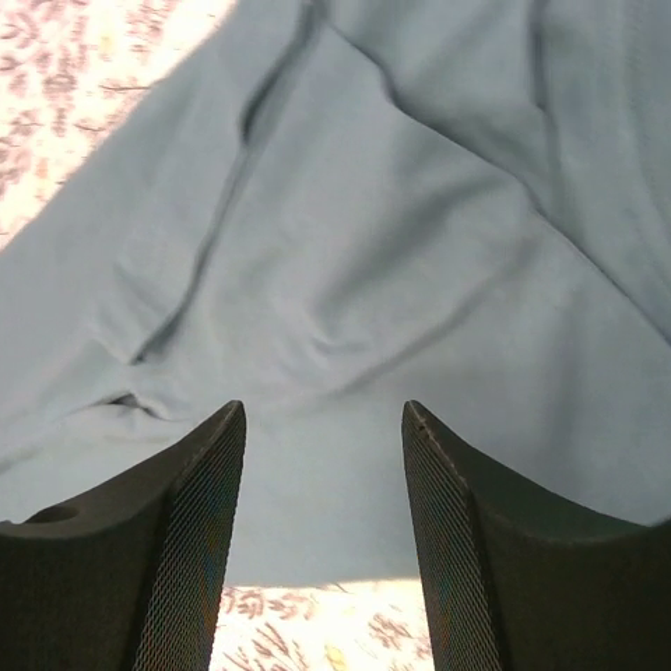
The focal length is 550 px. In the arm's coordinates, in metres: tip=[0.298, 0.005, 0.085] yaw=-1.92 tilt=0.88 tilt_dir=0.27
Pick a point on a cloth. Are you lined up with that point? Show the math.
Cloth: at (453, 206)
Where the gripper would land if lowered vertically: (438, 361)
Error right in the image ≈ 0.003 m
Error up in the image ≈ 0.058 m
Image right, in the arm's axes = (cos(yaw), sin(yaw)) = (cos(-1.92), sin(-1.92)) = (-0.342, -0.940)
Image up, in the arm's axes = (-sin(yaw), cos(yaw)) = (0.940, -0.342)
Move = error right × image right + error up × image up = 0.003 × (-0.342, -0.940) + 0.058 × (0.940, -0.342) = (0.053, -0.023) m
Goal = tip + move = (0.298, 0.005) + (0.053, -0.023) = (0.351, -0.018) m
Distance to move = √(0.053² + (-0.023)²) = 0.058 m
Lined up (within 0.02 m)? 0.058 ≥ 0.02, so no
